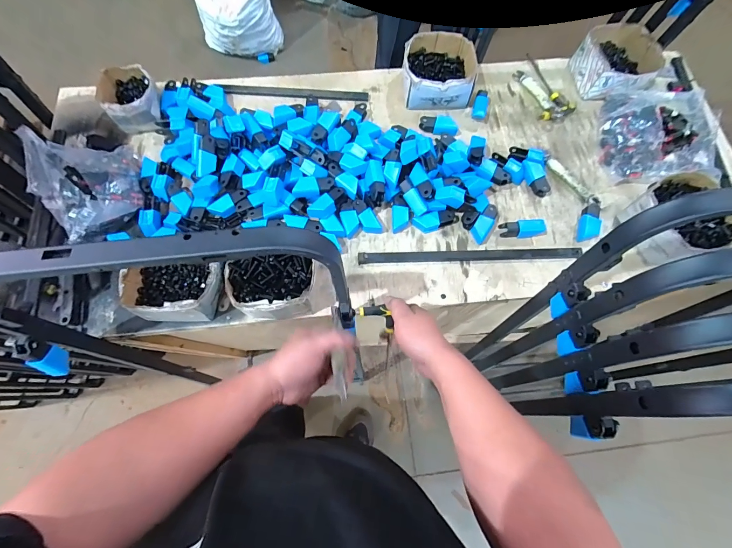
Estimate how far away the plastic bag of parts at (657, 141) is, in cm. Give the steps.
Opposite edges: (598, 135), (715, 135)
Physical span: about 27.0 cm
Span in pixels = 715 - 598 = 117 px
Focal length: about 330 px
Depth = focal length * physical span / span in pixels = 330 * 27.0 / 117 = 76.2 cm
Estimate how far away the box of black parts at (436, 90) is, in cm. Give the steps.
Opposite edges: (440, 32), (440, 110)
Physical span: about 18.8 cm
Span in pixels = 110 - 32 = 78 px
Depth = focal length * physical span / span in pixels = 330 * 18.8 / 78 = 79.5 cm
